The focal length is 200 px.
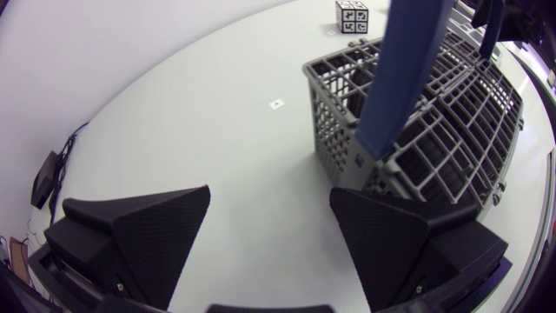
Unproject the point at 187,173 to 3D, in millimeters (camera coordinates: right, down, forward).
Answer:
(-111, 43, 246)

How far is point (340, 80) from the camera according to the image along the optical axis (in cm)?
27.6

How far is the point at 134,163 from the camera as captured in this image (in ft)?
0.92

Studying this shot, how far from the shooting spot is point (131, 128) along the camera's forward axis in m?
0.34

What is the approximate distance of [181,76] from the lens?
388mm

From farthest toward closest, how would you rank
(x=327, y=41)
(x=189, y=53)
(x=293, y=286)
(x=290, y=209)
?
1. (x=189, y=53)
2. (x=327, y=41)
3. (x=290, y=209)
4. (x=293, y=286)

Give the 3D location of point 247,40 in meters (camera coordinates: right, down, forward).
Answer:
(-0.052, -0.231, 0.406)

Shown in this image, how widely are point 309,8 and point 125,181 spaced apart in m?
0.61

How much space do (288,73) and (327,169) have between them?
0.18m

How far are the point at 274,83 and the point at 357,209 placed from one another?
0.848ft

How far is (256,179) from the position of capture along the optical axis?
222 millimetres

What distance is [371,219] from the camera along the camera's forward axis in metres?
0.07

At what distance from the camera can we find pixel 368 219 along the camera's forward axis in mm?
67

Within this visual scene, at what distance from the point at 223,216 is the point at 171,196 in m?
0.15

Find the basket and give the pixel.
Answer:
(434, 113)

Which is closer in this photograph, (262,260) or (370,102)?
(370,102)

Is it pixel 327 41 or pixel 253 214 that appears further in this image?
pixel 327 41

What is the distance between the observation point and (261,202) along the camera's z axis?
20.6 cm
